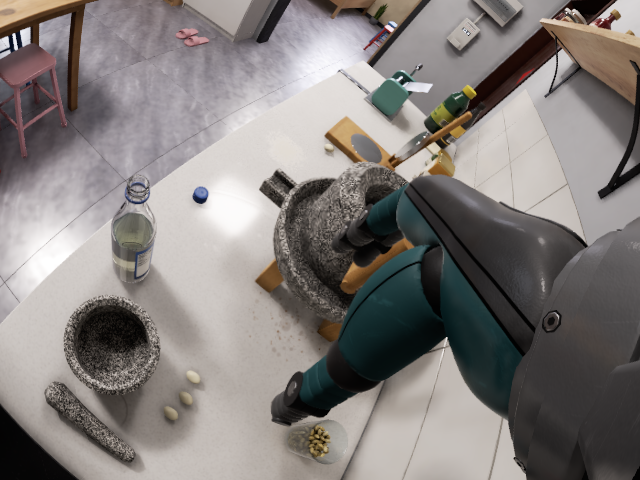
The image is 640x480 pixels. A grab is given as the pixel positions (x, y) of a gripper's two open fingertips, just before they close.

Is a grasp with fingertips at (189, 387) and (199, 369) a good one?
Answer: Yes

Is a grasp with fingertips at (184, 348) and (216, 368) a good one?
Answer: No

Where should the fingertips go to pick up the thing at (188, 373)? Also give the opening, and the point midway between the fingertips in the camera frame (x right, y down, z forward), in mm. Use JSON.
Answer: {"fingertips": [[185, 365], [200, 388]], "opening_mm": 44, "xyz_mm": [-201, 216, 467]}

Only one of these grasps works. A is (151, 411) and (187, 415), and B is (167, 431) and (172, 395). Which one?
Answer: B

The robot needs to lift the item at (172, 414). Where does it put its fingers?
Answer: [[163, 422], [177, 404]]

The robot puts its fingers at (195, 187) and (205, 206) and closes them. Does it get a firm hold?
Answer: Yes

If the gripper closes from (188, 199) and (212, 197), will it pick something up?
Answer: Yes

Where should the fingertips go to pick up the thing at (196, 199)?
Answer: [[188, 192], [212, 202]]

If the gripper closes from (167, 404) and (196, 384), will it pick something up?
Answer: No

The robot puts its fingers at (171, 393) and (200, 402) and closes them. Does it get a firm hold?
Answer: Yes

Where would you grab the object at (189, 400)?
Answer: [[176, 406], [194, 390]]

